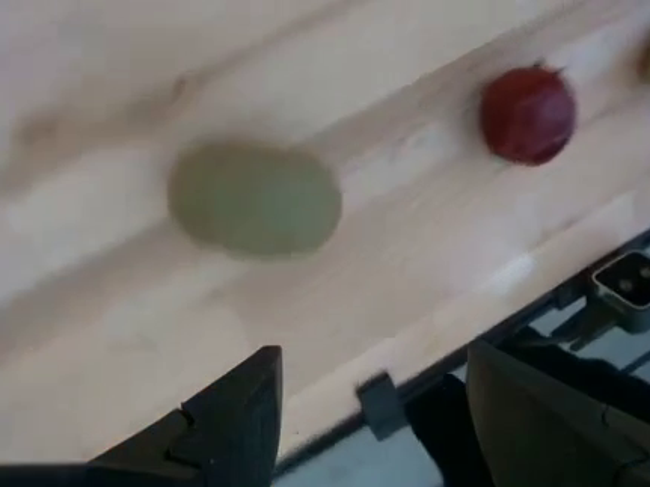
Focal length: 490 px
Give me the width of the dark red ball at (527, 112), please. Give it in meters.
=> 0.04 meters
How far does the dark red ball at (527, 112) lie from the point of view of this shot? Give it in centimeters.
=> 22 centimeters
